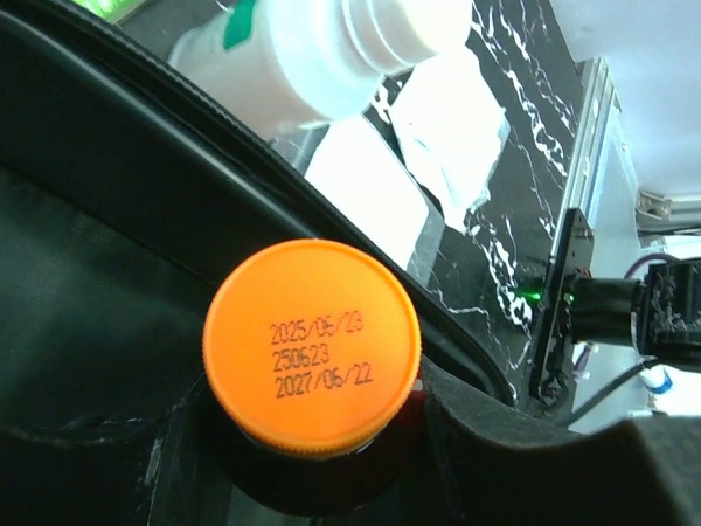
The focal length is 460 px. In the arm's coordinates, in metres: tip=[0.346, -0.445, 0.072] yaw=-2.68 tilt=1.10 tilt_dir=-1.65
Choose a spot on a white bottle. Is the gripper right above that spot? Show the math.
White bottle: at (292, 62)
Where the gripper would land: (230, 323)
Error right in the image ≈ -0.023 m, after correcting for the viewing angle (in raw pixels, the point is right of the landing spot)
Error up in the image ≈ 0.076 m
Image right, in the arm's axes = (cos(yaw), sin(yaw)) = (cos(-2.68), sin(-2.68)) = (-0.895, -0.445)
Image up, in the arm's axes = (-sin(yaw), cos(yaw)) = (0.445, -0.895)
Move = error right × image right + error up × image up = -0.023 × (-0.895, -0.445) + 0.076 × (0.445, -0.895) = (0.054, -0.058) m
Target = tip + move = (0.346, -0.445) + (0.054, -0.058) = (0.400, -0.503) m
Distance to move = √(0.054² + (-0.058)²) = 0.079 m
Lined up (within 0.02 m)? 0.079 ≥ 0.02, so no
